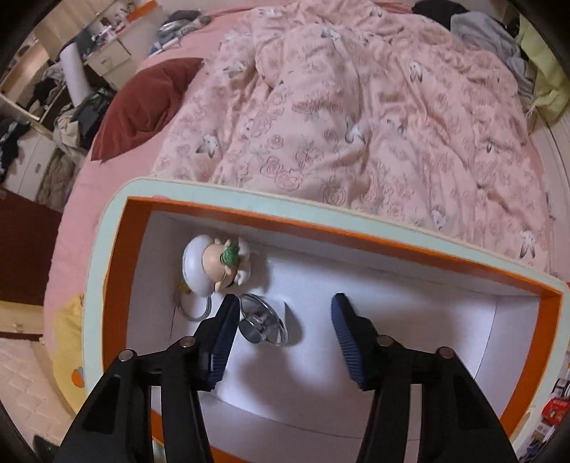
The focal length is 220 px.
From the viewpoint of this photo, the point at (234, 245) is 12 cm away.
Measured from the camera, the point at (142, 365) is 6 cm away.
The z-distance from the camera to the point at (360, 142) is 30 cm.
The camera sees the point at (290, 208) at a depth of 15 cm.
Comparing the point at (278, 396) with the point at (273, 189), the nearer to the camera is the point at (278, 396).
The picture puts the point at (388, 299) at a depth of 12 cm.
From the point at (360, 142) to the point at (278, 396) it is 34 cm.
